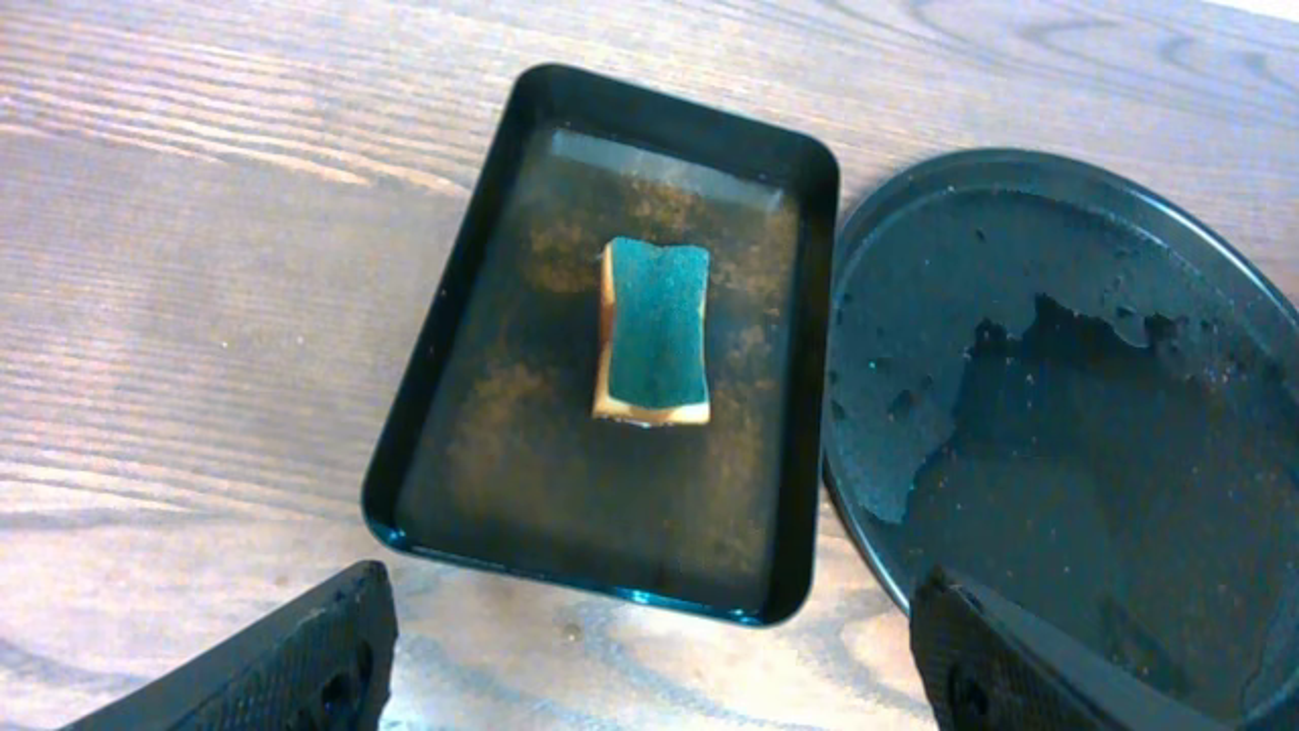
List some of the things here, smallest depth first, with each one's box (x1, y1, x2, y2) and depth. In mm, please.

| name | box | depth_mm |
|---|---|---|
| black rectangular tray | [363, 65, 838, 625] | 306 |
| green sponge | [593, 238, 710, 426] | 324 |
| black round tray | [824, 150, 1299, 721] | 388 |

